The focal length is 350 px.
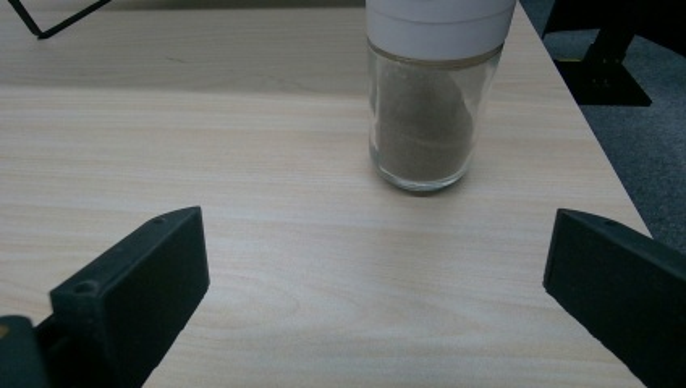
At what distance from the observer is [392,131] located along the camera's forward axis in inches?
6.18

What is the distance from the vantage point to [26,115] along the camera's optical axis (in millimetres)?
260

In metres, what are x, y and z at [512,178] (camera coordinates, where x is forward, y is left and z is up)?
(0.183, -0.089, 0.008)

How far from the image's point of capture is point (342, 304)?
141mm

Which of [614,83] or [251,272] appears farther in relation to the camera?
[614,83]

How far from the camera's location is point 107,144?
0.227m

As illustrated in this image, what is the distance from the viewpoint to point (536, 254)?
0.495 ft

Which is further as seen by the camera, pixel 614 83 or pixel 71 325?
pixel 614 83

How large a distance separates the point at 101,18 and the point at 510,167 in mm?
461

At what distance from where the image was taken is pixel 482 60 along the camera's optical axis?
130 mm

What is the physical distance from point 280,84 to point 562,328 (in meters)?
0.229

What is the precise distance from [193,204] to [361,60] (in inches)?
7.01

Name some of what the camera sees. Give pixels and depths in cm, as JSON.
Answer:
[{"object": "white cap", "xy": [439, 26], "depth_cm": 12.2}]

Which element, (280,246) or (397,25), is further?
(280,246)

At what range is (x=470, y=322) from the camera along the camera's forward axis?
0.132 meters

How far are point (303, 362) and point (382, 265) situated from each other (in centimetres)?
5.0

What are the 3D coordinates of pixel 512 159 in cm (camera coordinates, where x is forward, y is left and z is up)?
(19.3, -9.3, 1.9)

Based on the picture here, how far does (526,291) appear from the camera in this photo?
139mm
